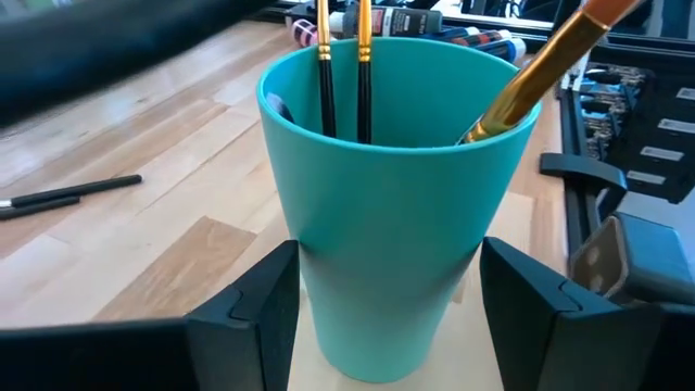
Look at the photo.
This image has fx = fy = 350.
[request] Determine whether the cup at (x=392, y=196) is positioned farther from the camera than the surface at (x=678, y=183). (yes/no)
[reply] No.
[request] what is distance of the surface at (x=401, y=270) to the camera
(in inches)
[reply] 3.9 in.
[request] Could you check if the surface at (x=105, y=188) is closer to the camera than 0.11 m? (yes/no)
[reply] No.
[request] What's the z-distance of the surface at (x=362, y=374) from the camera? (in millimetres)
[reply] 154 mm.
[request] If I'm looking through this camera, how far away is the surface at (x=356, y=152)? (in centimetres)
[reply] 7.4 cm.
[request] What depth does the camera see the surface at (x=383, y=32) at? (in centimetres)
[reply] 49.6 cm.
